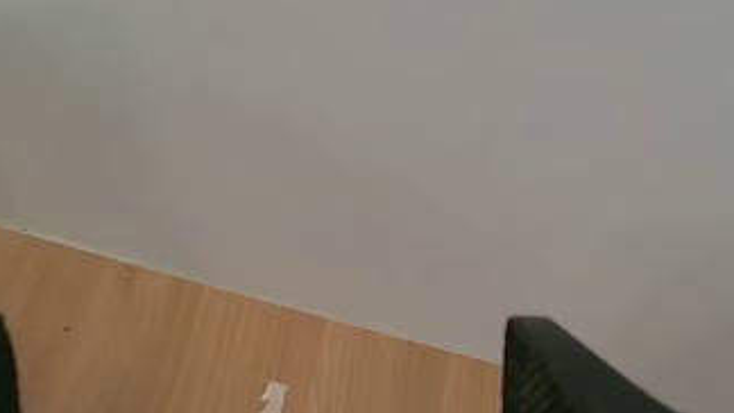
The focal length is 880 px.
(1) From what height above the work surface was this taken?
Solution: 46.5 cm
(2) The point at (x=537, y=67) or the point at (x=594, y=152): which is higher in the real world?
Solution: The point at (x=537, y=67)
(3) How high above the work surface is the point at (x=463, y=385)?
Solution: 0.0 cm
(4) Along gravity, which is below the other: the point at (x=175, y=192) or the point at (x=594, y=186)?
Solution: The point at (x=175, y=192)
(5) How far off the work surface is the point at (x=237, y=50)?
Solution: 18.9 cm
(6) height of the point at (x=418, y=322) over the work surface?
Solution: 1.7 cm
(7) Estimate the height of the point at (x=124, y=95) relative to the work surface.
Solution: 13.8 cm
